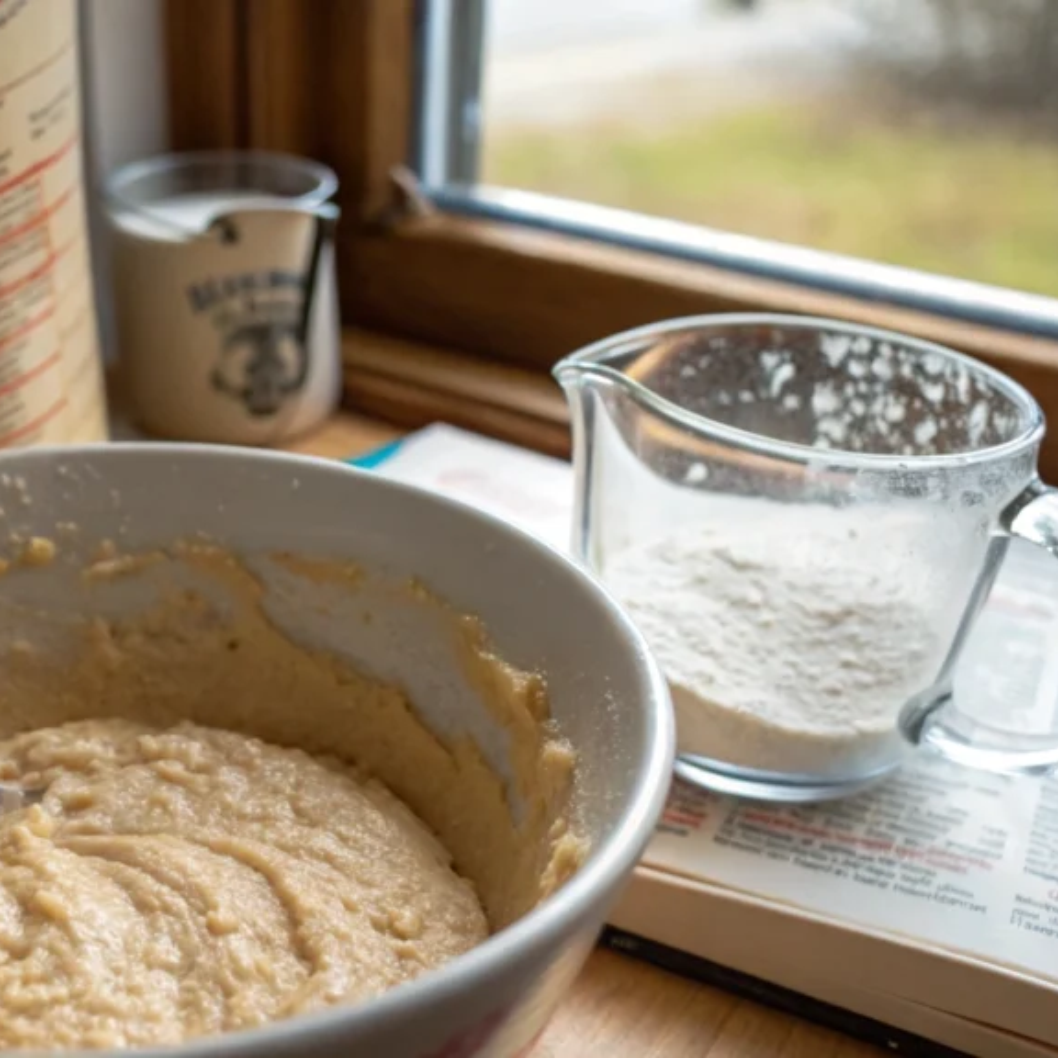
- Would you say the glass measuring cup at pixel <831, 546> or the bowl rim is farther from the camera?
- The glass measuring cup.
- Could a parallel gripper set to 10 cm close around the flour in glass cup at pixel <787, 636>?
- Yes.
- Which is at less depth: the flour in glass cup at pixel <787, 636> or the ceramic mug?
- The flour in glass cup.
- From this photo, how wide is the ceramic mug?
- 8.5 cm.
